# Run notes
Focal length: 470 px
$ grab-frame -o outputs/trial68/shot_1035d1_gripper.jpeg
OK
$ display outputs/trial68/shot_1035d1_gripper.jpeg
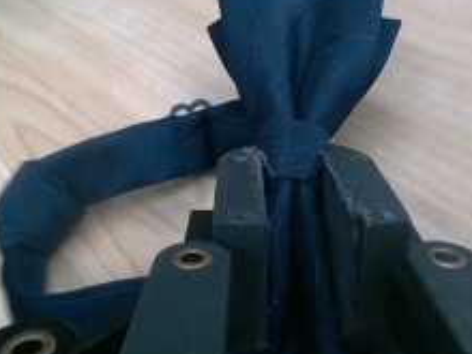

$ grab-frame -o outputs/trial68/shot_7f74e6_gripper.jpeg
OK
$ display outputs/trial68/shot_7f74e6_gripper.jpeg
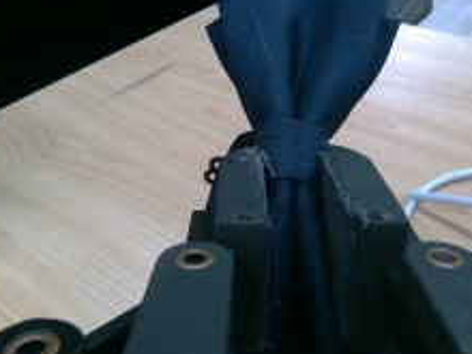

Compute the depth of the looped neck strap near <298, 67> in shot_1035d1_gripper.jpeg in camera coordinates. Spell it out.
One hundred ten millimetres
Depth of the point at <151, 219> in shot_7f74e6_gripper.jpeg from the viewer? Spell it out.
Two hundred ninety-eight millimetres
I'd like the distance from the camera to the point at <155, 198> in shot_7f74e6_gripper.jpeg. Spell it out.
Three hundred fourteen millimetres
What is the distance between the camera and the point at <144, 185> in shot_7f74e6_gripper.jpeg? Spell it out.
Three hundred twenty-four millimetres
